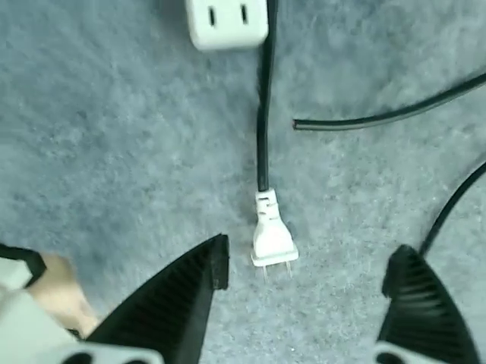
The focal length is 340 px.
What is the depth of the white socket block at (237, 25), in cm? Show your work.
True size ≈ 2.8 cm
Endpoints: (188, 25), (267, 25)
Size in pixels = 267 − 188 = 79 px
Depth = focal length × true size / size in pixels = 340 × 2.8 / 79 = 12.1 cm
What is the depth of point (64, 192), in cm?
15.7
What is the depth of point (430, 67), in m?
0.162
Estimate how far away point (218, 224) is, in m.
0.173
